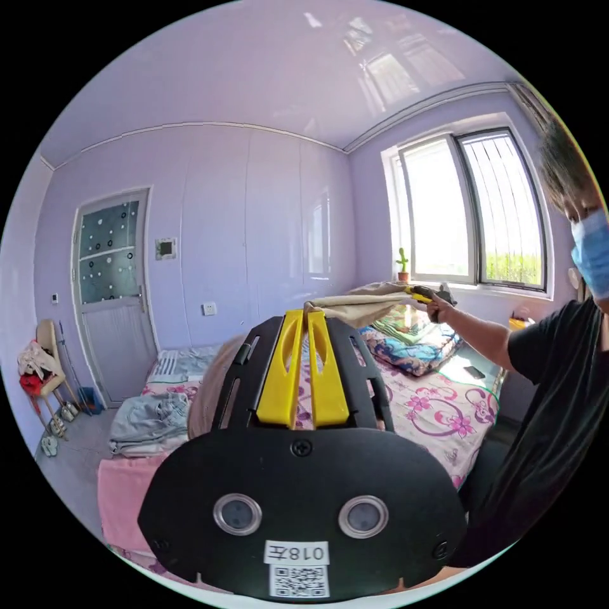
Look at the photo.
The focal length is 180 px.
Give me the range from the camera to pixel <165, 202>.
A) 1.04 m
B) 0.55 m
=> A
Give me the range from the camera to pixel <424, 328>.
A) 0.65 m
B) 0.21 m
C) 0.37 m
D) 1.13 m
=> D
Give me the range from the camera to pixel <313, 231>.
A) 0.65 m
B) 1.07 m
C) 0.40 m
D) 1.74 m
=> D
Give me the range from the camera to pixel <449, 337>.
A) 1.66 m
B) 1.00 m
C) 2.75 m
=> B
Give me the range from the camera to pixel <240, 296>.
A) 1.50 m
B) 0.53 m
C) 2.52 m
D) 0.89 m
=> A
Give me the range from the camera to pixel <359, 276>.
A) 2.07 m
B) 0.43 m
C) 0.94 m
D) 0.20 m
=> A
